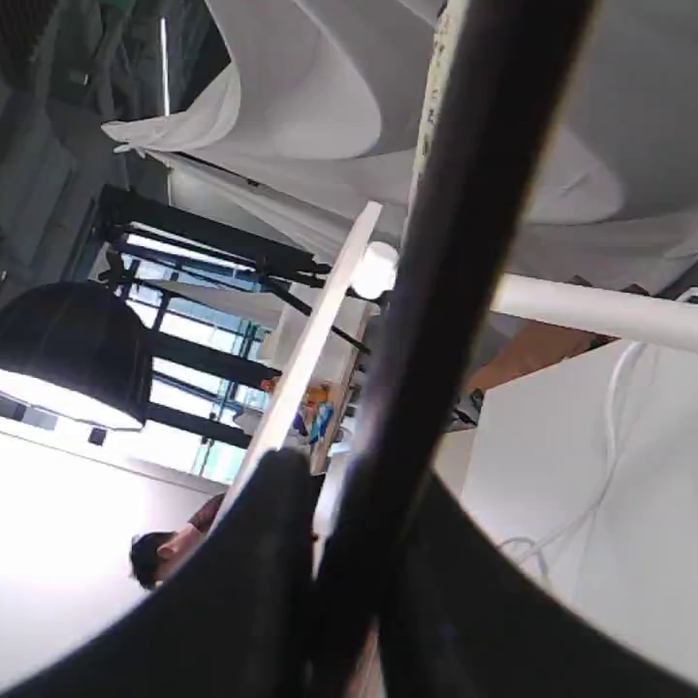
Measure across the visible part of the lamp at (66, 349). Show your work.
Actual size: about 54.5 cm
Endpoints: (47, 411), (87, 282)
Size in pixels = sqrt((87 - 47)^2 + (411 - 282)^2) = 135 px
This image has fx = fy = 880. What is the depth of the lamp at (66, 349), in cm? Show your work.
Depth = focal length * actual size / size in pixels = 880 * 54.5 / 135 = 355.3 cm
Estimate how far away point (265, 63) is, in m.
2.08
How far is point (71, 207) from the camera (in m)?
6.21
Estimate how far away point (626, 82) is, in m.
1.84
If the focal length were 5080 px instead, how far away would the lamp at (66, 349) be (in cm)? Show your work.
Depth = focal length * actual size / size in pixels = 5080 * 54.5 / 135 = 2050.8 cm
